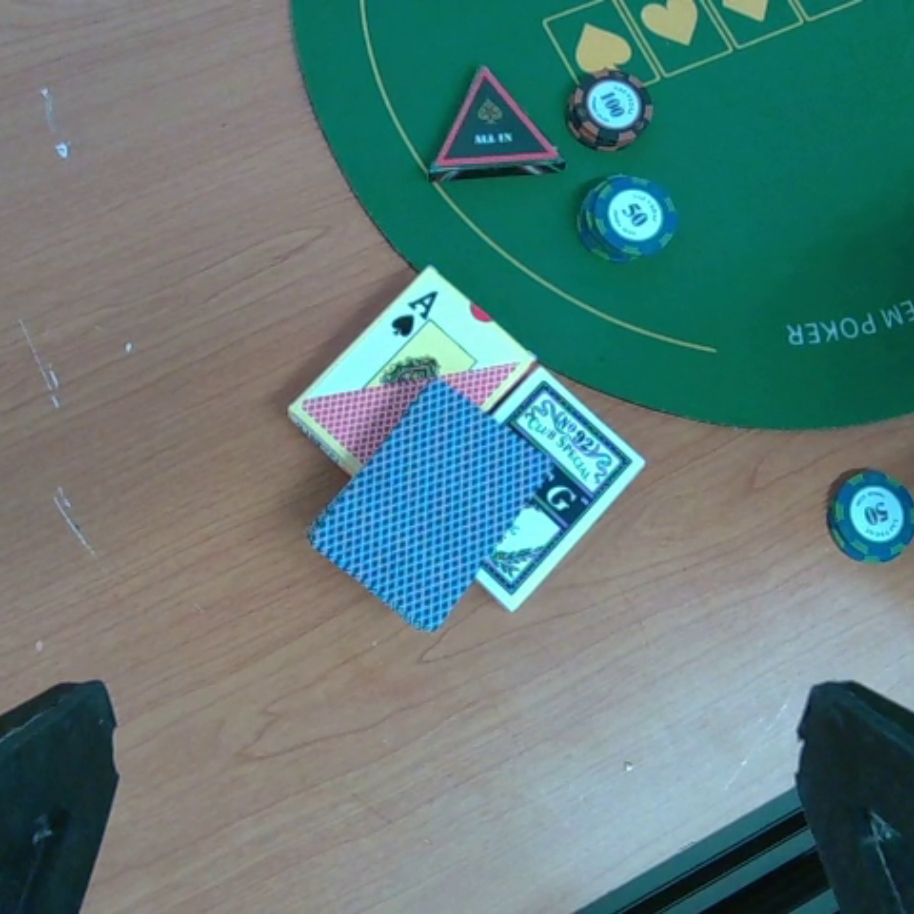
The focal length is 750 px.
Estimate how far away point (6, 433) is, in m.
0.330
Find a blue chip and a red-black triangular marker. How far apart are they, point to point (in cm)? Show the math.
Blue chip: at (871, 513), depth ≈ 34.6 cm
Red-black triangular marker: at (494, 141), depth ≈ 36.2 cm
Gap across the image ≈ 25.1 cm
Depth gap = 36.2 - 34.6 = 1.6 cm
Straight-line distance = √(gap across the image² + depth gap²) = √(25.1² + 1.6²) = 25.2 cm
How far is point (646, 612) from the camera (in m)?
0.336
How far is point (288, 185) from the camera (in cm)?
36.2
